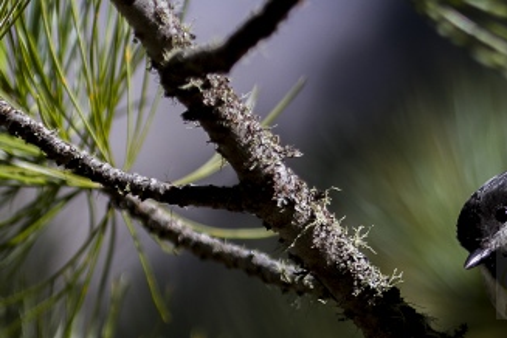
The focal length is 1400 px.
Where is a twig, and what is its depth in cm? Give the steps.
Pixel: (219, 248)
Edges: (110, 196), (327, 296)
Size in the image = sqrt((327 - 110)^2 + (296 - 196)^2) = 239 px
True size: about 5.7 cm
Distance from the camera = focal length * true size / size in the image = 1400 * 5.7 / 239 = 33.4 cm
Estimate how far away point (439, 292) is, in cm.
45.0
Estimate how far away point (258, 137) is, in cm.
28.0
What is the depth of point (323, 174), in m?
0.480
